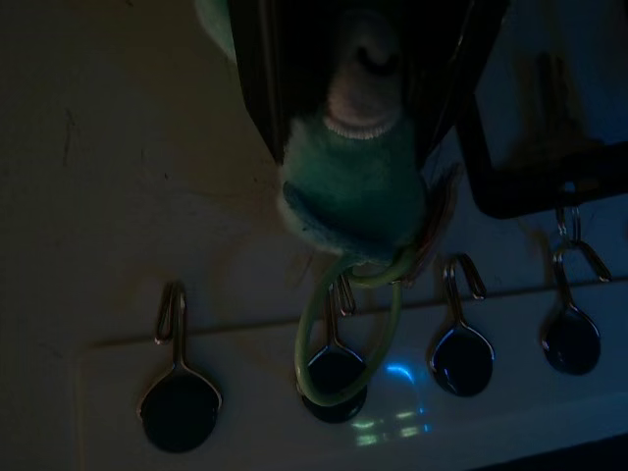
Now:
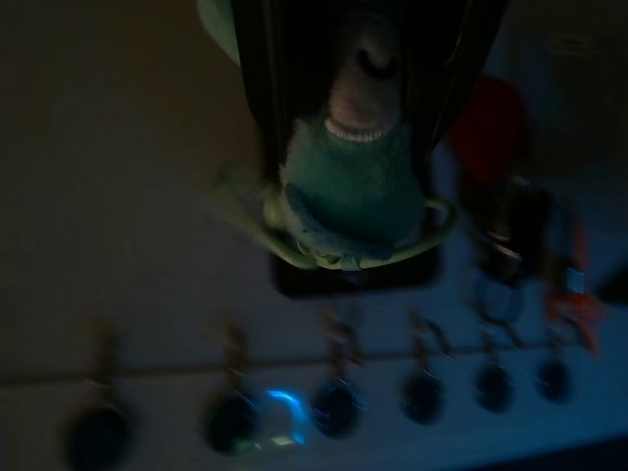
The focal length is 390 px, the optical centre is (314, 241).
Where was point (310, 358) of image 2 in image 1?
[538, 285]
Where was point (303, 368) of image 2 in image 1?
[533, 296]
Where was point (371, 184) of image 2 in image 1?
on the gripper
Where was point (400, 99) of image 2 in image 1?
on the gripper
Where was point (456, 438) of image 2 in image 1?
out of view
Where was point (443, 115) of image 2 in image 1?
on the gripper
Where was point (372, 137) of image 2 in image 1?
on the gripper
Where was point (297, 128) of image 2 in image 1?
on the gripper
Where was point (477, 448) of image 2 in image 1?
out of view
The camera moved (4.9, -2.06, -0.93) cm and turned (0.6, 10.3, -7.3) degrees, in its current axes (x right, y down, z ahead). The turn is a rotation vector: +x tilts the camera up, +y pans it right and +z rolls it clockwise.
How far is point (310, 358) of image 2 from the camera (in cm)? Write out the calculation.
Match in image 1: (538, 285)
Lens distortion: small
With the camera's turn undone = (538, 285) rotated by (-0.6, -10.3, 7.3) degrees = (446, 307)
Shift in x = 446 - 310 = 136 px
Pixels from centre = 446 - 314 = 132 px
Depth = (focal length * move right - pixels from centre * move ahead) / shift = (390 * 4.9 - 132 * (-0.93)) / 136 = (1911 - (-122.76)) / 136 = 2033.76 / 136 = 15.0 cm
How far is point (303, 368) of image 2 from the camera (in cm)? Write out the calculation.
Match in image 1: (533, 296)
Lens distortion: small
With the camera's turn undone = (533, 296) rotated by (-0.6, -10.3, 7.3) degrees = (441, 317)
Shift in x = 441 - 303 = 138 px
Pixels from centre = 441 - 314 = 127 px
Depth = (focal length * move right - pixels from centre * move ahead) / shift = (390 * 4.9 - 127 * (-0.93)) / 138 = (1911 - (-118.11)) / 138 = 2029.11 / 138 = 14.7 cm
